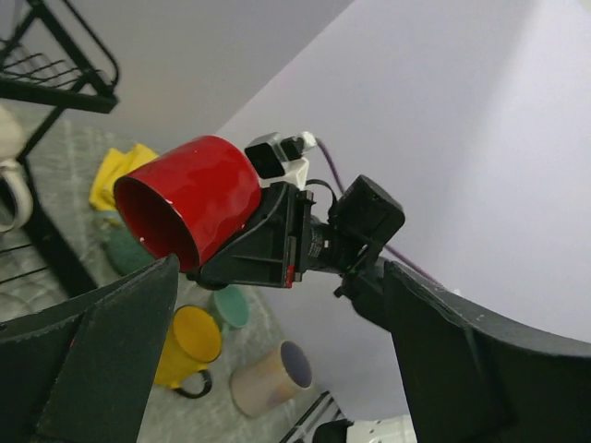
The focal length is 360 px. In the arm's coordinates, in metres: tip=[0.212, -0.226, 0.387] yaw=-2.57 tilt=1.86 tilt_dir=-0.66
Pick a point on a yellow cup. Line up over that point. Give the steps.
Yellow cup: pixel (194, 337)
Going straight down, the gripper lands: below the picture
Offset right in the picture ≈ 0.115 m
Offset up in the picture ≈ 0.254 m
Picture right, in the arm's axes = (cos(yaw), sin(yaw)) = (cos(-2.57), sin(-2.57)) = (-0.841, -0.541)
Picture up, in the arm's axes = (-sin(yaw), cos(yaw)) = (0.541, -0.841)
Move = offset right × picture right + offset up × picture up = 0.115 × (-0.841, -0.541) + 0.254 × (0.541, -0.841) = (0.041, -0.276) m
Target = tip + move = (0.212, -0.226) + (0.041, -0.276) = (0.253, -0.502) m
Distance to move = √(0.041² + (-0.276)²) = 0.279 m
Lined up already (within 0.02 m)? 0.279 ≥ 0.02, so no
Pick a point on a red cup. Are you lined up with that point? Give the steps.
Red cup: pixel (183, 203)
Going straight down, the gripper lands: below the picture
Offset right in the picture ≈ -0.037 m
Offset up in the picture ≈ 0.105 m
Picture right, in the arm's axes = (cos(yaw), sin(yaw)) = (cos(-2.57), sin(-2.57)) = (-0.841, -0.541)
Picture up, in the arm's axes = (-sin(yaw), cos(yaw)) = (0.541, -0.841)
Move = offset right × picture right + offset up × picture up = -0.037 × (-0.841, -0.541) + 0.105 × (0.541, -0.841) = (0.088, -0.068) m
Target = tip + move = (0.212, -0.226) + (0.088, -0.068) = (0.300, -0.294) m
Distance to move = √(0.088² + (-0.068)²) = 0.111 m
Lined up (within 0.02 m)? 0.111 ≥ 0.02, so no
